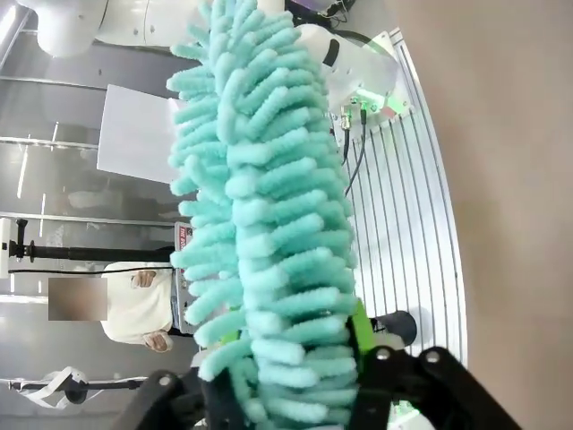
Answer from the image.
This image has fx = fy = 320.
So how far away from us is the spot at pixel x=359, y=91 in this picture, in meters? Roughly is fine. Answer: 0.65m
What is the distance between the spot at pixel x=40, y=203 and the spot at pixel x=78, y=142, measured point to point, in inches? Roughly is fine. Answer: 25in
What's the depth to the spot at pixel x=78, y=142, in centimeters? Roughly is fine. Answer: 232cm
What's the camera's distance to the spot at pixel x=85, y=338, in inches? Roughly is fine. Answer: 75in
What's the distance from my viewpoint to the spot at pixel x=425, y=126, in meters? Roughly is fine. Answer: 0.61m
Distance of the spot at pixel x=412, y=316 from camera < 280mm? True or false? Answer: false
